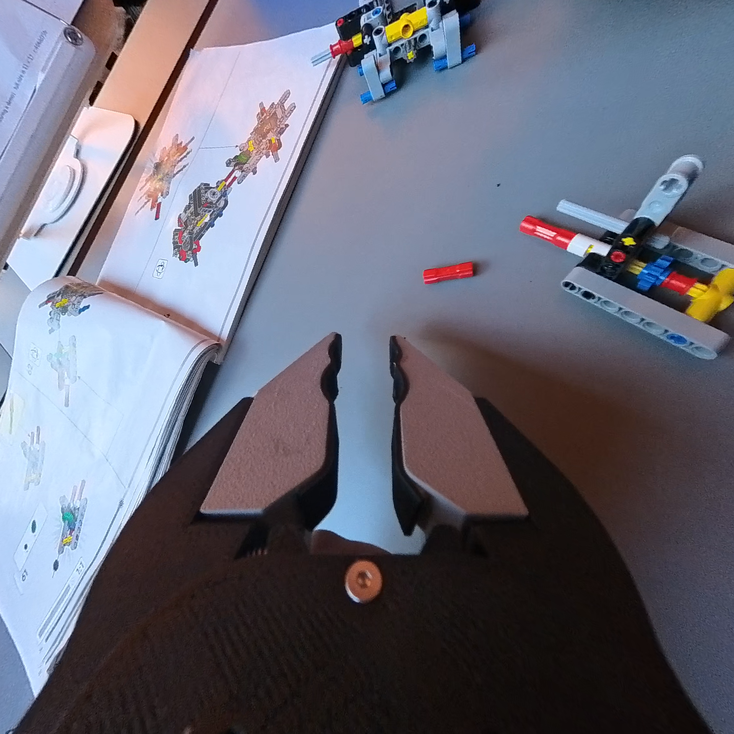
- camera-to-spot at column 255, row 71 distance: 26.3 cm.
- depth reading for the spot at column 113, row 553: 5.7 cm.
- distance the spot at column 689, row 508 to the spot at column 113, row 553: 16.8 cm.
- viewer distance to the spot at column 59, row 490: 24.2 cm.
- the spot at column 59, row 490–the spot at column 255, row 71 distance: 38.0 cm.
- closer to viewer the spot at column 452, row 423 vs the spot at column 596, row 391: The spot at column 452, row 423.
